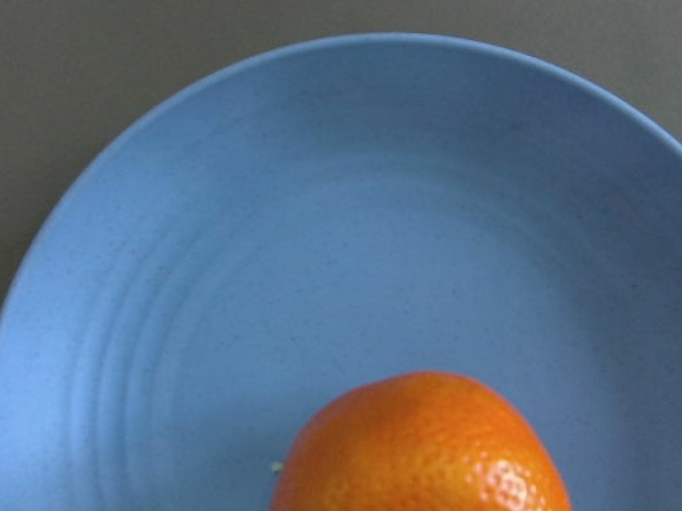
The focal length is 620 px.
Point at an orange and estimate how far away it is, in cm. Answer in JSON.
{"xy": [421, 454], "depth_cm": 12.4}
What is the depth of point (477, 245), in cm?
19.1
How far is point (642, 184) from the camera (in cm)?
17.4
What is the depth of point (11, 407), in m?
0.180
